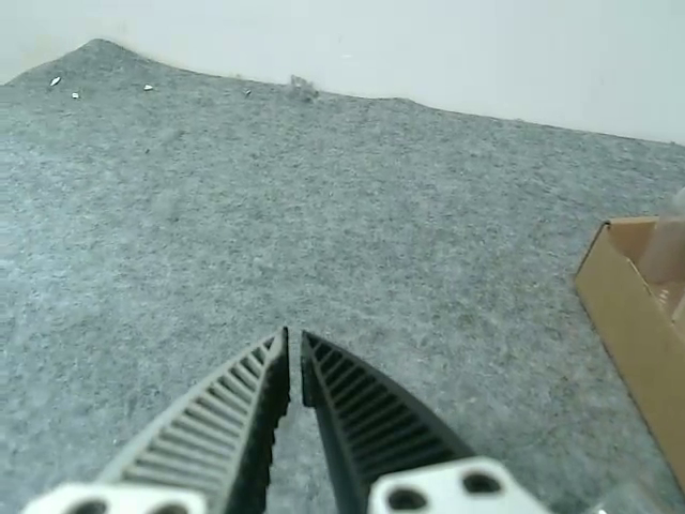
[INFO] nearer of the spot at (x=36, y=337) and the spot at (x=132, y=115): the spot at (x=36, y=337)
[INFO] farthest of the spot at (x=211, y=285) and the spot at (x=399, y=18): the spot at (x=399, y=18)
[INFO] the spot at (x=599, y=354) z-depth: 317 millimetres
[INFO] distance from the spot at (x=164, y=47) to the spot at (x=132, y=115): 152 millimetres
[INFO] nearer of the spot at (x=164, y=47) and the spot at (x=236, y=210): the spot at (x=236, y=210)
